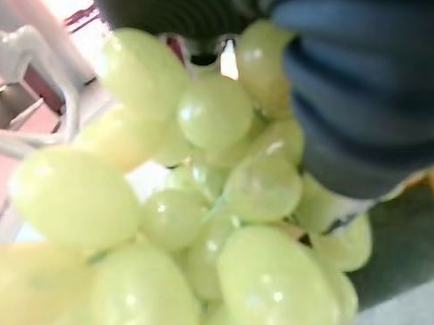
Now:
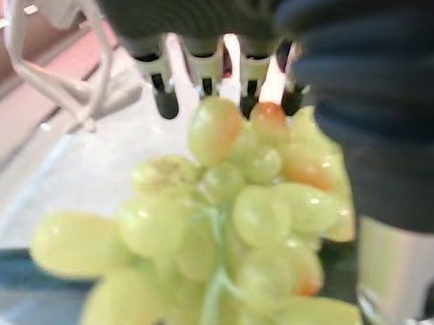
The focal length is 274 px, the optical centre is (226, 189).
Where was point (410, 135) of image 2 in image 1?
on the gripper
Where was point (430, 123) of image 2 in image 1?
on the gripper
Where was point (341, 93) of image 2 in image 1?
on the gripper
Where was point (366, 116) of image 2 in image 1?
on the gripper
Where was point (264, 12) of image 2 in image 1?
on the gripper
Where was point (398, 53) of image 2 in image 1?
on the gripper
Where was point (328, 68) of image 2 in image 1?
on the gripper
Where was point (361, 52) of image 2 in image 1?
on the gripper
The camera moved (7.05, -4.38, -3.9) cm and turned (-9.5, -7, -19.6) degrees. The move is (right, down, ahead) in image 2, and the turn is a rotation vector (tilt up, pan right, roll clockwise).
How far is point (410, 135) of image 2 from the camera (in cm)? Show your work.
Match in image 1: it moves with the camera, so can't triangulate
Estimated depth ≈ 4.7 cm
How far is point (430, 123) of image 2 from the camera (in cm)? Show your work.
Match in image 1: it moves with the camera, so can't triangulate
Estimated depth ≈ 4.5 cm
